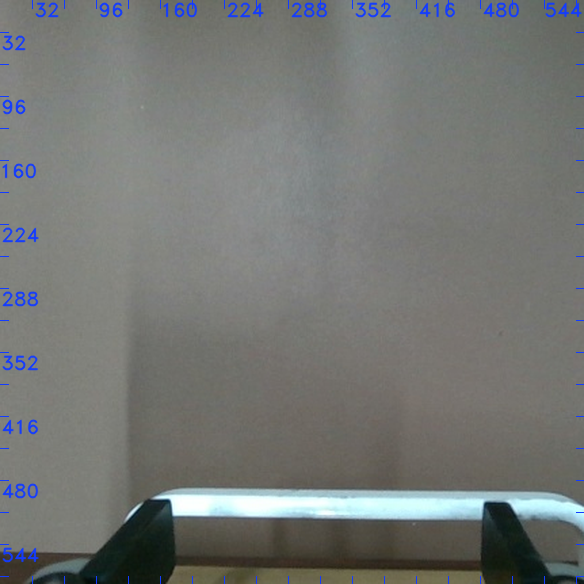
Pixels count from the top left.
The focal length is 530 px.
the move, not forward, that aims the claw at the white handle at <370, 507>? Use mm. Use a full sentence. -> Lining the jaws up with the white handle at <370, 507> requires a translation of 14 mm right and 4 mm up.
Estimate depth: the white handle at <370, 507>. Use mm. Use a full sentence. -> The scene depth at the white handle at <370, 507> is 172 mm.
